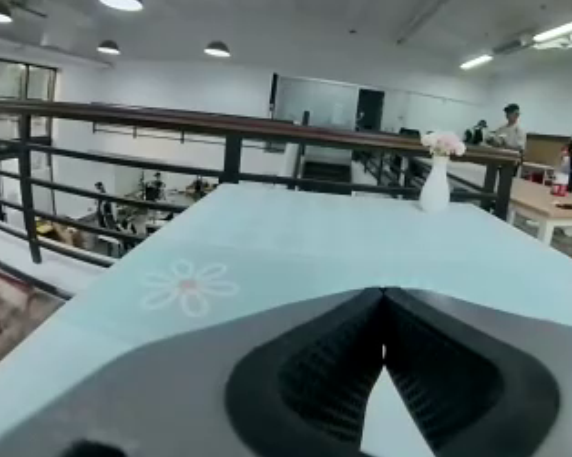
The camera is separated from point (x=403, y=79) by 4.87 m.
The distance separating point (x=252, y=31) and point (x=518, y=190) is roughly 5.98 m.
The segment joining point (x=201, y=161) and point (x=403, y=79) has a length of 4.81 m.
